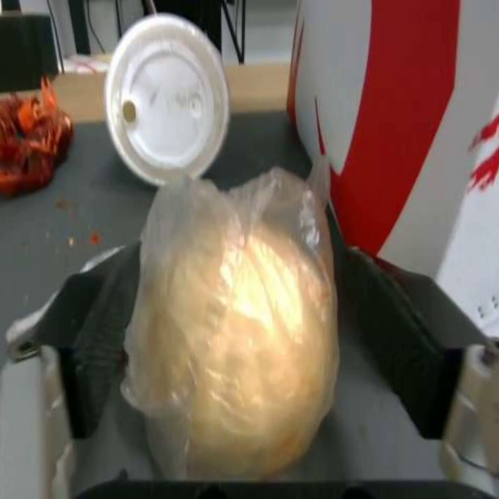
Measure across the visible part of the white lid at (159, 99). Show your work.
Actual span: about 8.7 cm
Endpoints: (105, 104), (228, 94)
Span in pixels = sqrt((228 - 105)^2 + (104 - 94)^2) = 123 px
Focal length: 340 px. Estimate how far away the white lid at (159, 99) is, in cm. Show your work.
Depth = focal length * actual span / span in pixels = 340 * 8.7 / 123 = 24.0 cm
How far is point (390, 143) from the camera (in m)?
0.133
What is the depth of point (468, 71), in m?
0.094
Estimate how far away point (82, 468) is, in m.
0.116
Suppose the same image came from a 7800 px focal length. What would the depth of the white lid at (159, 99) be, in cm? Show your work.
Depth = focal length * actual span / span in pixels = 7800 * 8.7 / 123 = 551.7 cm
